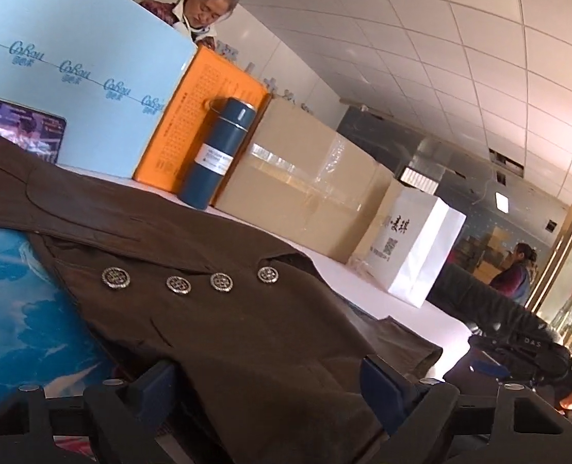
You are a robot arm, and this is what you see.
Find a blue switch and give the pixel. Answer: This photo doesn't show any blue switch.
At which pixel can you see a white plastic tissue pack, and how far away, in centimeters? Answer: I can't spot any white plastic tissue pack.
What depth does the camera see pixel <537, 221> at in centimeters? Answer: The distance between the camera and pixel <537, 221> comes out to 503.2 cm.
Point to an orange box, then give the depth in centimeters. Answer: <199, 120>, 72.6 cm
Find the distance between pixel <350, 199> and the camera. Answer in centimeters. Answer: The camera is separated from pixel <350, 199> by 97.3 cm.
Give the pixel coordinates of the white paper bag. Answer: <418, 250>
Work out how far the blue thermos is from the camera's viewpoint. Answer in centimeters. Answer: Measured from the camera, the blue thermos is 71.5 cm away.
Do you see a light blue board anywhere? Answer: yes
